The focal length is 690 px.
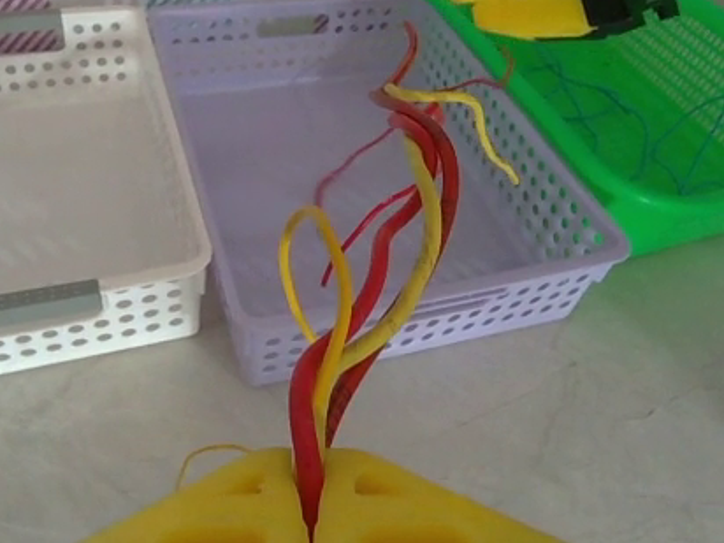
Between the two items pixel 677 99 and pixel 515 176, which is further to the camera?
pixel 677 99

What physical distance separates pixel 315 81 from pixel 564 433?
383mm

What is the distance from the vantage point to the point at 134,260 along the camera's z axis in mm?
474

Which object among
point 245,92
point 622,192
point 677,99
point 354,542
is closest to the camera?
point 354,542

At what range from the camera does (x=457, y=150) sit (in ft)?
1.97

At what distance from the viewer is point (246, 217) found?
0.52m

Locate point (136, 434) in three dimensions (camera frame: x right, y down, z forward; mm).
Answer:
(-132, 95, 398)

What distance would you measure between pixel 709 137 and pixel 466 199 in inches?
10.18

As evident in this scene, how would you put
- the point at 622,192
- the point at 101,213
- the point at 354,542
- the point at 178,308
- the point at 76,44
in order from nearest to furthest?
the point at 354,542
the point at 178,308
the point at 622,192
the point at 101,213
the point at 76,44

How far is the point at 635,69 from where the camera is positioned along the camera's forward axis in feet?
2.34

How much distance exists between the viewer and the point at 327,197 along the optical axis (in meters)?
0.55

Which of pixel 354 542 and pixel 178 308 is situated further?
pixel 178 308

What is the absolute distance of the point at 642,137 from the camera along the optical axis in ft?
2.15

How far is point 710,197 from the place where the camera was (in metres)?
0.46

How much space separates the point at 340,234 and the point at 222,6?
22.4cm

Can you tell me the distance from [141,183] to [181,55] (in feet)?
0.43

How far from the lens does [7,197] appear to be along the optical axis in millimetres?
493

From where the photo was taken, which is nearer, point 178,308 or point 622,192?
point 178,308

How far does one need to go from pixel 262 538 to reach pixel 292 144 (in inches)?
20.81

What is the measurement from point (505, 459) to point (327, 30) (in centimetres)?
39.9

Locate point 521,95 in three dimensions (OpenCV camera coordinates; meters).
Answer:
(0.118, -0.131, 0.517)

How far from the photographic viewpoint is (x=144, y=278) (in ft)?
1.22

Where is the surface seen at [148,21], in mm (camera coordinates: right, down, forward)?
(-174, -203, 539)
